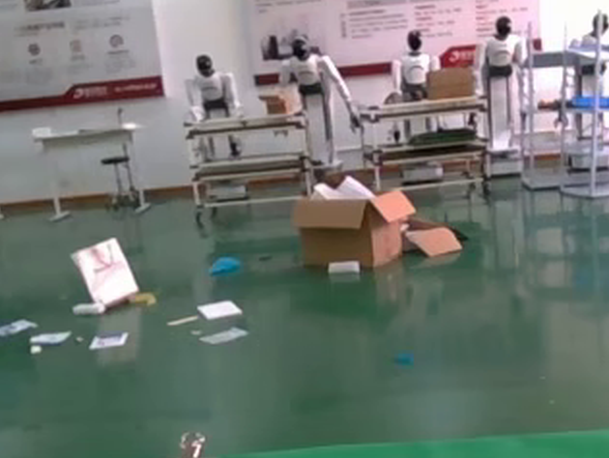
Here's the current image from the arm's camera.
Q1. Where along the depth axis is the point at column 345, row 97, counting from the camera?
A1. I'd say 7.29 meters.

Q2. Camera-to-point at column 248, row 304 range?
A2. 4.26 meters.

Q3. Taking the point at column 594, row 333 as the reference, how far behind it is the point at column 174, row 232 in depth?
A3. The point at column 174, row 232 sits 2.72 meters further back.

